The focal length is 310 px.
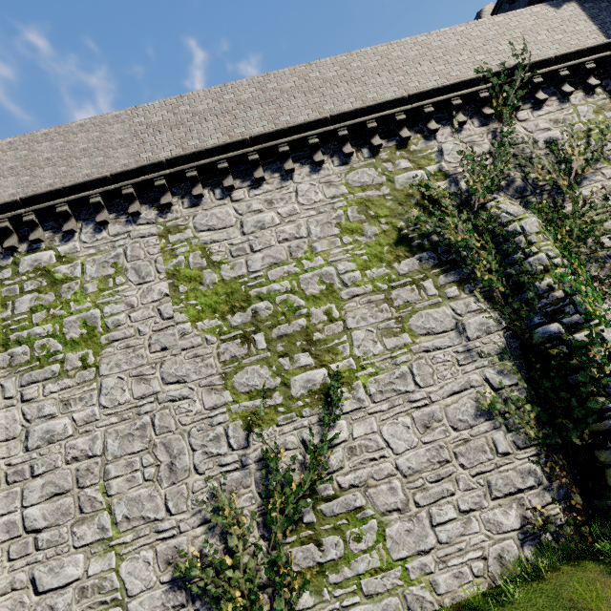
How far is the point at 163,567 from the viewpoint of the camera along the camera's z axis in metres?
6.92

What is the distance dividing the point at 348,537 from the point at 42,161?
13.7 m

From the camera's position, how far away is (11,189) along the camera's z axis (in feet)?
30.5

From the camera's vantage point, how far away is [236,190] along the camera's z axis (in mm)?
9742

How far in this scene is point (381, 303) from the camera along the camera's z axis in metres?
8.60

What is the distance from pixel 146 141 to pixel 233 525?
11.1 metres

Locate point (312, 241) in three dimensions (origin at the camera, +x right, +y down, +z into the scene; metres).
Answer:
(0.22, -1.94, 9.19)

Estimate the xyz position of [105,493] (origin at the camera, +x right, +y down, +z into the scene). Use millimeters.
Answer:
(-4823, 4524, 7367)

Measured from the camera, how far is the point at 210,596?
6.76 meters

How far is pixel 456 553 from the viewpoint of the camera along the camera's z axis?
691cm

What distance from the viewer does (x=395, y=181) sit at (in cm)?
973

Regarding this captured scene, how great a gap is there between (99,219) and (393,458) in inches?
422

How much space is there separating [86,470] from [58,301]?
468 cm

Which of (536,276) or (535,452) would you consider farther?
(536,276)

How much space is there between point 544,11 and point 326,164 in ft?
33.1

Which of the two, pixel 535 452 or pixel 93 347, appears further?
pixel 93 347

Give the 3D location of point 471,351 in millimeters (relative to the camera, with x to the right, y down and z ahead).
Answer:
(4431, 1239, 8172)

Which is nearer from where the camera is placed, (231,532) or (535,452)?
(231,532)

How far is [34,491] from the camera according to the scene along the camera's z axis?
741 centimetres

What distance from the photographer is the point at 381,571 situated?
6.83 m

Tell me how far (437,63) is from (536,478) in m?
12.9
